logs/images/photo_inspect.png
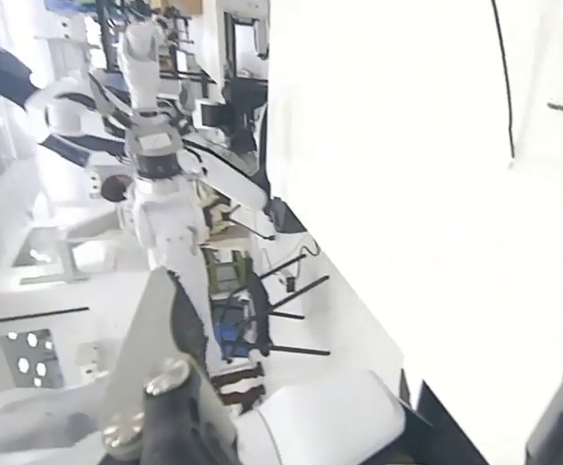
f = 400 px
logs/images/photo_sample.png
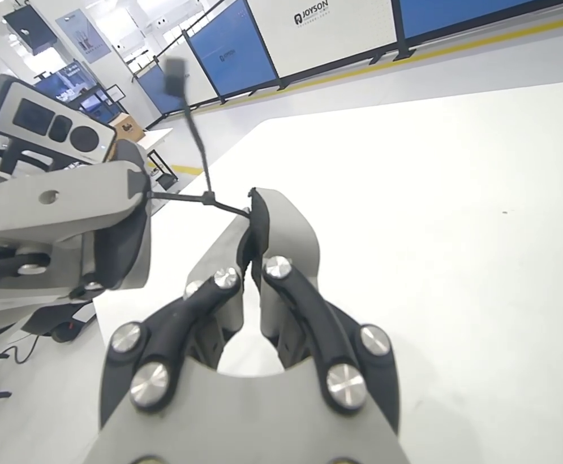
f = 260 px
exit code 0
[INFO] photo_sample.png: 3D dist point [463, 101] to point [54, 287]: 19 inches
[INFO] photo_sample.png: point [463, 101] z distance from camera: 14 inches
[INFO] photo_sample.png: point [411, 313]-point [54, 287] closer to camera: point [54, 287]
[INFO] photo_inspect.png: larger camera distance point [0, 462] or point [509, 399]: point [0, 462]
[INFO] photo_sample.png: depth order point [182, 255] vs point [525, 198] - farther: point [182, 255]
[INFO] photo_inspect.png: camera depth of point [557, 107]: 7 inches
